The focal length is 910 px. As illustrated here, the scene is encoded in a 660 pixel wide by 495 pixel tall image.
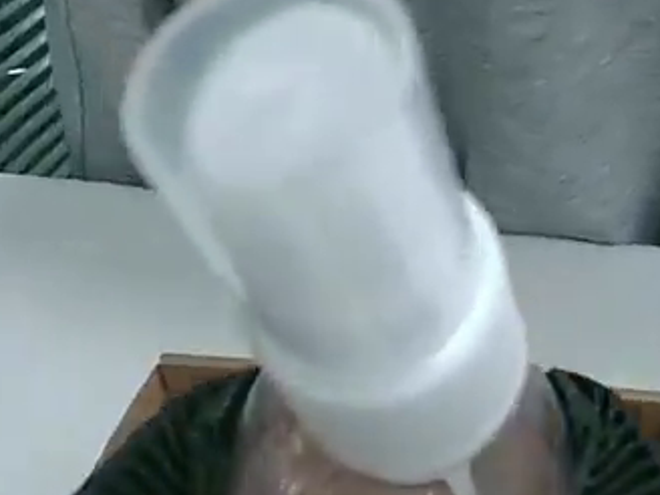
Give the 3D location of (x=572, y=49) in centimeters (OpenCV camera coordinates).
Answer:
(7.9, -6.5, 29.7)

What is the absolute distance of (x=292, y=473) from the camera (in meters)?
0.109

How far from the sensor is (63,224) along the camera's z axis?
433 millimetres

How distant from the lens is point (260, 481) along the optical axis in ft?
0.365

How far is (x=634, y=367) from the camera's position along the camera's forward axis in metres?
0.310

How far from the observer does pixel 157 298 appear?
38.3cm

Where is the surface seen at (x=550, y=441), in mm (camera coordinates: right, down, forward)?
(27, 24, 112)

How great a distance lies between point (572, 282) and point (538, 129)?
0.203ft

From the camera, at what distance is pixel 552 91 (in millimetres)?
311

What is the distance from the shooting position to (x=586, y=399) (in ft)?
0.387

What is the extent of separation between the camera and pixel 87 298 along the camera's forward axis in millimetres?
391

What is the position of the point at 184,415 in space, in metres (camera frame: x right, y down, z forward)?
(-0.019, 0.022, 0.119)

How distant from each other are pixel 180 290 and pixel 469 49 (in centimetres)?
15.7

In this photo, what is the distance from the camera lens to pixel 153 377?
27.5 centimetres
